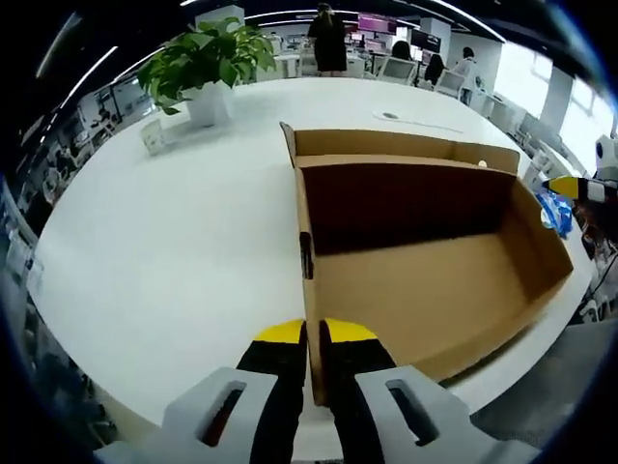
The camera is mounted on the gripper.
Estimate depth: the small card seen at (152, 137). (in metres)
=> Depth: 0.352 metres.
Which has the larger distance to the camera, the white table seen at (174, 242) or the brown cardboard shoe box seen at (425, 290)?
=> The white table is the farther one.
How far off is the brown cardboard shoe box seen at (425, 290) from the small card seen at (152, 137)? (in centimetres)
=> About 62.5 centimetres.
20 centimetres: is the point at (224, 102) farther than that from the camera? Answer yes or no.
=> yes
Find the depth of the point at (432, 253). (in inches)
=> Looks like 7.6 inches.
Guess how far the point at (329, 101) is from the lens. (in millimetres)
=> Around 528 millimetres.
